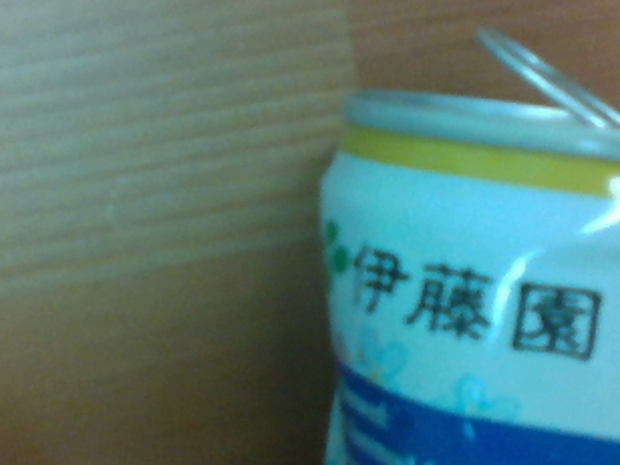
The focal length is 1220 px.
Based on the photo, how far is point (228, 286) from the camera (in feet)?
0.437

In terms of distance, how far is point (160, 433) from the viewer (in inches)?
5.32

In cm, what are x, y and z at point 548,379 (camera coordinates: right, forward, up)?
(1.9, 10.0, -1.2)

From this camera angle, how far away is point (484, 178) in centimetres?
10.1

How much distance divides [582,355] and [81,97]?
0.192 feet

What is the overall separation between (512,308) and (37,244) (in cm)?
5.4

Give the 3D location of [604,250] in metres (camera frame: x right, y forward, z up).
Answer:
(0.023, 0.099, -0.001)

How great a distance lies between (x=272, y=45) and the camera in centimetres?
12.9

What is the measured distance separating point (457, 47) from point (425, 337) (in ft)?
0.131

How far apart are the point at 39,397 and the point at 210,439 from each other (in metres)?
0.020

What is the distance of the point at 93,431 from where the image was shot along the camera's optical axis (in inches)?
5.28

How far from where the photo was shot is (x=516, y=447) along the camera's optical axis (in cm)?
10.1

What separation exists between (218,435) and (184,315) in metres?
0.014

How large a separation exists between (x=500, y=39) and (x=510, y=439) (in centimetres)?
4.7

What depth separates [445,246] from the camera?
0.102 meters

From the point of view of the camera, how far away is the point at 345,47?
130 mm

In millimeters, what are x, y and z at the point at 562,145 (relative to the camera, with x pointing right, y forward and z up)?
(20, 99, 7)

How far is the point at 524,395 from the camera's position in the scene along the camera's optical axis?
10.0 cm
